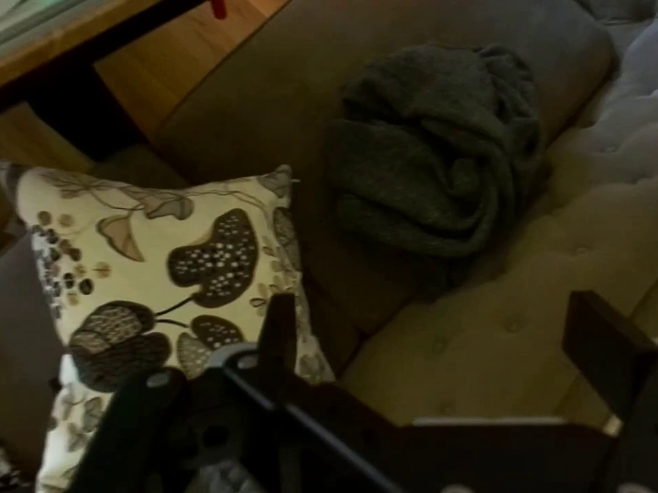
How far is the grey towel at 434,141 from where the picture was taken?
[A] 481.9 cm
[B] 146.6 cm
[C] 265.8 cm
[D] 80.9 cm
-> D
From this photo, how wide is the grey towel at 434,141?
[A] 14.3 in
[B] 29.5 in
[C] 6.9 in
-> A
